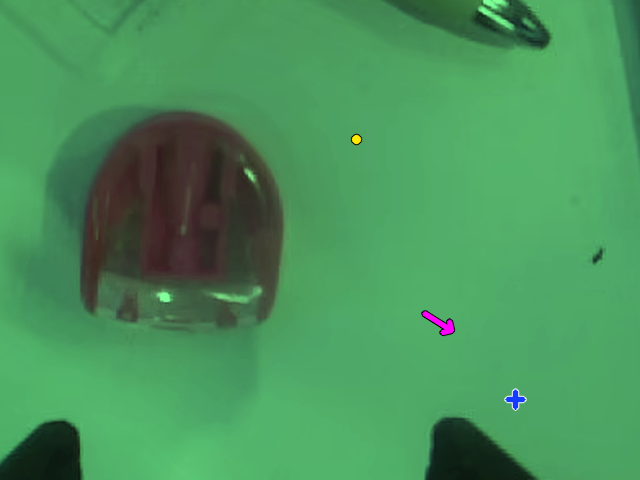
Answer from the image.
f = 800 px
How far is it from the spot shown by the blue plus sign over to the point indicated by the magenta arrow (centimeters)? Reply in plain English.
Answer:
Straight line: 2.2 cm.
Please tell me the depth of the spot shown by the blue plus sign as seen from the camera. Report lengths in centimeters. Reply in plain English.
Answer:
I'd say 18.0 cm.
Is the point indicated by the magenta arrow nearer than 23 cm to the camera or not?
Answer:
Yes.
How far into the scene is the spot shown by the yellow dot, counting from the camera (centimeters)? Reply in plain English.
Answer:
16.0 cm from the camera.
